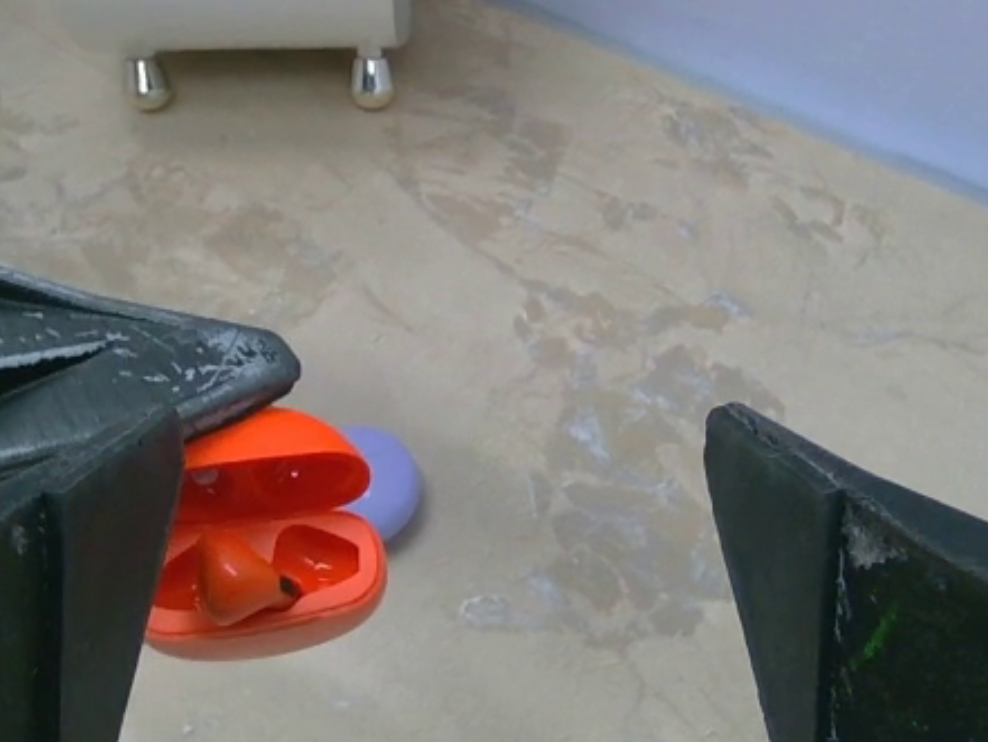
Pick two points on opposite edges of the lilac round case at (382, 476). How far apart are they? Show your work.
Real size ≈ 4.4 cm
Edge pixels: (380, 429), (386, 539)
Apparent size = sqrt((386 - 380)^2 + (539 - 429)^2) = 110 px
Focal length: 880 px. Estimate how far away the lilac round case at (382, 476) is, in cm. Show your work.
Distance = focal length * real size / apparent size = 880 * 4.4 / 110 = 35.2 cm
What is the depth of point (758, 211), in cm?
46.0
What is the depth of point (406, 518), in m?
0.344
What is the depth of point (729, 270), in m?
0.437
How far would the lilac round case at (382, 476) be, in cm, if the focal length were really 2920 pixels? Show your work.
Distance = focal length * real size / apparent size = 2920 * 4.4 / 110 = 116.8 cm
